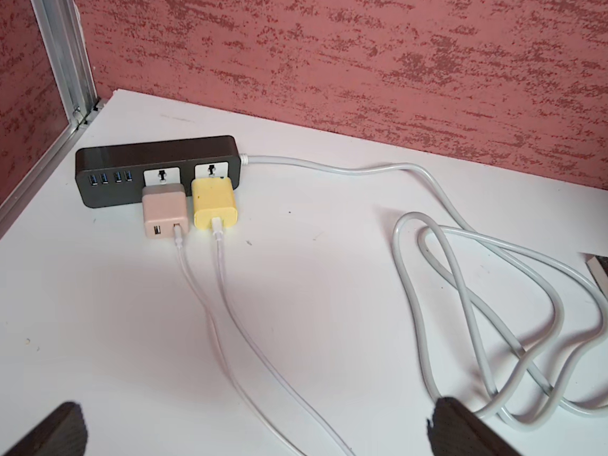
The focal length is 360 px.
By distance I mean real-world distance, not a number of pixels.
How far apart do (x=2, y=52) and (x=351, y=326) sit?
436 millimetres

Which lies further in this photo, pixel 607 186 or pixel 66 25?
pixel 607 186

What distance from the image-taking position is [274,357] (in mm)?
295

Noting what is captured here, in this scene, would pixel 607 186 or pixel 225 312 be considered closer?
pixel 225 312

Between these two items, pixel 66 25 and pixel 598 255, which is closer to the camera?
pixel 66 25

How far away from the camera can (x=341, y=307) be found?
336mm

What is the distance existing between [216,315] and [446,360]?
19.9 centimetres

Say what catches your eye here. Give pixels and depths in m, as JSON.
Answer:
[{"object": "yellow charger", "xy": [214, 203], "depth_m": 0.342}, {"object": "pink charger", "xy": [165, 212], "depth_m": 0.323}, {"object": "black power strip", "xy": [157, 156], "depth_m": 0.331}, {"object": "thin white lead", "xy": [220, 261], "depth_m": 0.331}]

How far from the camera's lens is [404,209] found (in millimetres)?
430

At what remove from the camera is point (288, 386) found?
0.282 m

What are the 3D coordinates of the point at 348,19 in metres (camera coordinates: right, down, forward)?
(0.045, -0.212, 0.390)

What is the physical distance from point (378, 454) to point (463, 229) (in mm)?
251

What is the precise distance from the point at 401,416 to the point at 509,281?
0.191 m

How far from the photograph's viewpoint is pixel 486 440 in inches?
3.30

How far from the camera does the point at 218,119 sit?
464 mm

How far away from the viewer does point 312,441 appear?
26.5cm

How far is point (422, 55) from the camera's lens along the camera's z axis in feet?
1.357

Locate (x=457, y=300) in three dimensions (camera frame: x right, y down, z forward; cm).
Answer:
(14.3, 6.4, 36.8)
